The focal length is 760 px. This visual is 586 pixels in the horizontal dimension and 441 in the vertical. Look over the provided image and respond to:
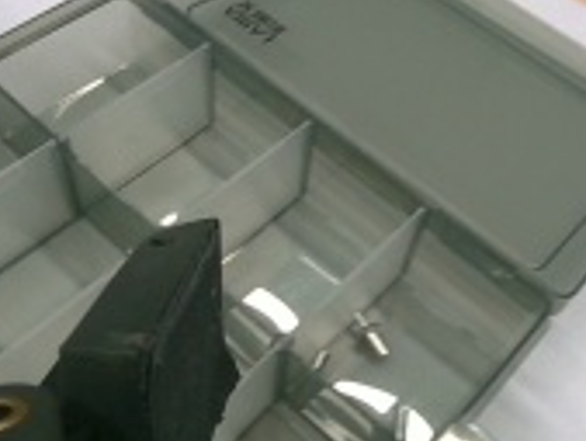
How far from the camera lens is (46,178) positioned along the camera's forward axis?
24.5 cm

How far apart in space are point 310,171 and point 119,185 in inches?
2.76

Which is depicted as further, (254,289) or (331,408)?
(254,289)

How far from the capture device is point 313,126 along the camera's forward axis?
0.250 meters

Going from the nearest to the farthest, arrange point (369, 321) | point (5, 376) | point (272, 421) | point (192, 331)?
point (192, 331) → point (5, 376) → point (272, 421) → point (369, 321)

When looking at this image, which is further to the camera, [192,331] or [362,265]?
[362,265]

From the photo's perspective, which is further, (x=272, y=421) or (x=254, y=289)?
(x=254, y=289)

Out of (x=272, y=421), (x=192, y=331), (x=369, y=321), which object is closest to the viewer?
(x=192, y=331)

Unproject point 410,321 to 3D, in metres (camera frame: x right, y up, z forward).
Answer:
(0.041, -0.034, 0.255)

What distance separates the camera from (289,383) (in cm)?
22.9

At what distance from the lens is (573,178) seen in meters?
0.293

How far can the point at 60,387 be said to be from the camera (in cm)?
7.0

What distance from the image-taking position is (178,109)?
276mm

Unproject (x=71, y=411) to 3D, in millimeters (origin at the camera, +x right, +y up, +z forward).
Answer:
(-20, -17, 70)

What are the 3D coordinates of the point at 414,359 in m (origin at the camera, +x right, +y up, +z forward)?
(0.041, -0.046, 0.247)

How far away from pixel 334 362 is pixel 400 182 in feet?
0.204

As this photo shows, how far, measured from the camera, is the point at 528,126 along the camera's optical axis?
307mm

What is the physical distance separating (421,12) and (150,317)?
0.297m

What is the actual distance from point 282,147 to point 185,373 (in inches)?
6.69

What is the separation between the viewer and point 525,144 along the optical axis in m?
0.301

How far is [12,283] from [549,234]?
0.623 feet

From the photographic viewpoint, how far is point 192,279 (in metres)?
0.083

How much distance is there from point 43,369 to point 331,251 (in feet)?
0.345
